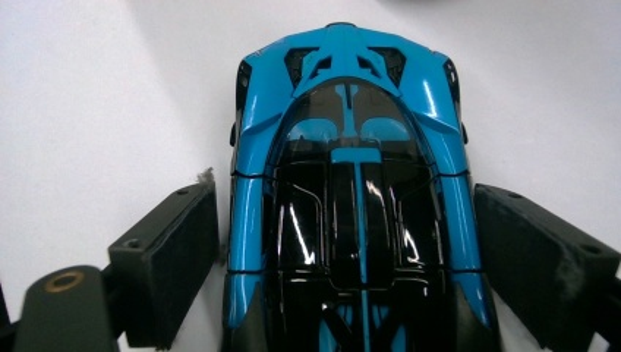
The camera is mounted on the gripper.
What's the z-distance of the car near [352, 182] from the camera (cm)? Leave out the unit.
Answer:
7.5
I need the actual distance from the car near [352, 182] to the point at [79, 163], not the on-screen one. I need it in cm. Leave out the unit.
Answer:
10.0
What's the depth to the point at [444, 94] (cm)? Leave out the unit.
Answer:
8.3
